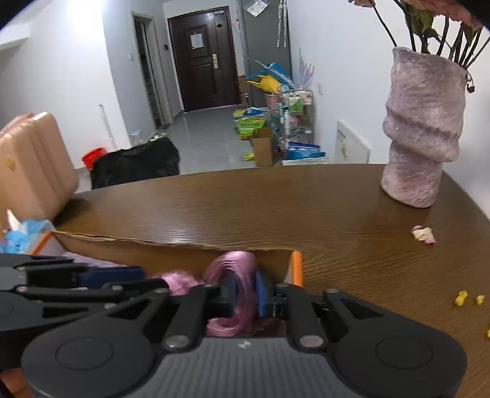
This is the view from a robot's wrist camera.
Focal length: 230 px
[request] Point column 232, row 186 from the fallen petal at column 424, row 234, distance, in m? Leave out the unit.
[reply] 0.315
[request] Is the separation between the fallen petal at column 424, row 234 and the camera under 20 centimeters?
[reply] No.
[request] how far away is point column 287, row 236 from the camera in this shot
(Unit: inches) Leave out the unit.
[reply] 11.3
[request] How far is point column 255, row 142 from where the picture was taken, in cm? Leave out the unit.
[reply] 188.2
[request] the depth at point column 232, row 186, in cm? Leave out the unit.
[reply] 38.7
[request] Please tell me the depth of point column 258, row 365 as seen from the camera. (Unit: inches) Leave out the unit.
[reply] 1.8
